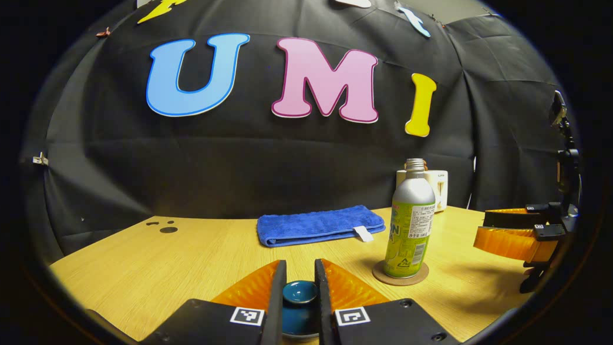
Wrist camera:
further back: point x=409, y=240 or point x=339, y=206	point x=339, y=206
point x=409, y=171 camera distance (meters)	0.213
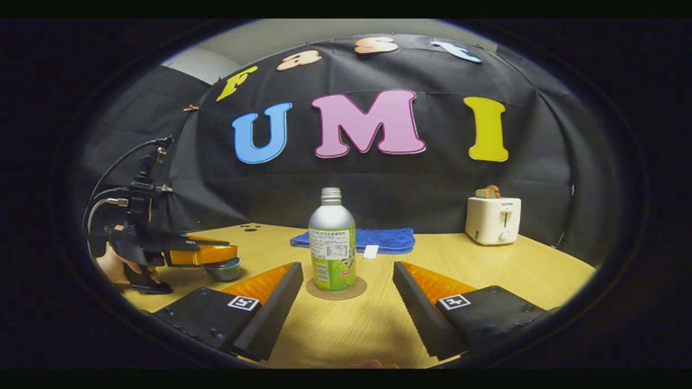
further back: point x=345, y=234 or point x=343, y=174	point x=343, y=174
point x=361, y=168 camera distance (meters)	0.587
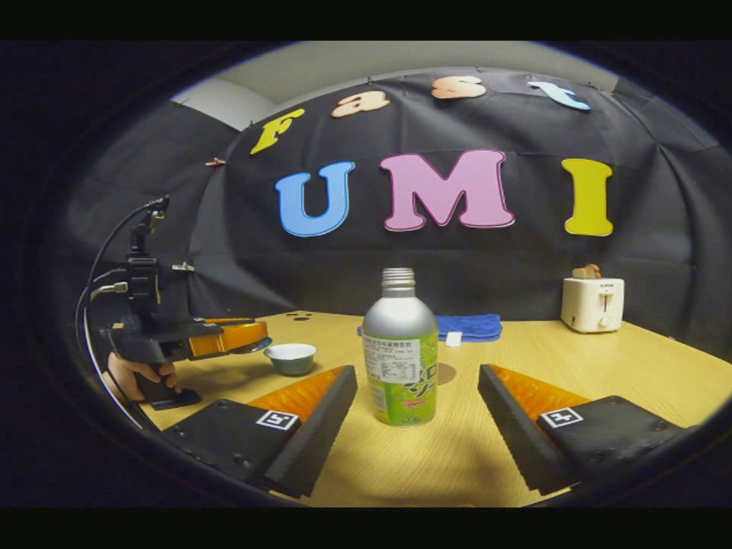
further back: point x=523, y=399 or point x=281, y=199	point x=281, y=199
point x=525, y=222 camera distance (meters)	0.519
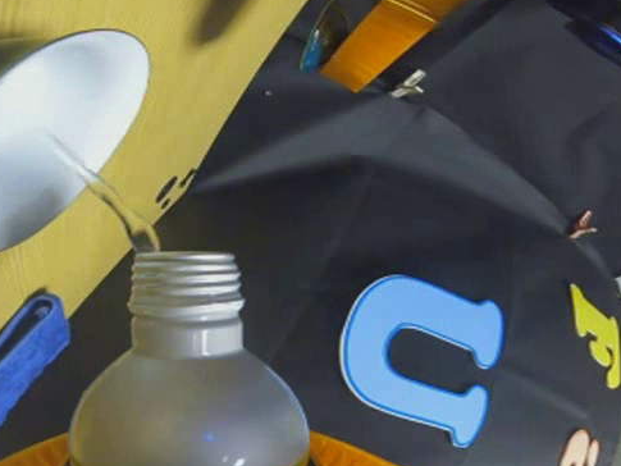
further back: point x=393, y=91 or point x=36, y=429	point x=393, y=91
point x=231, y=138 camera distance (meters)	0.594
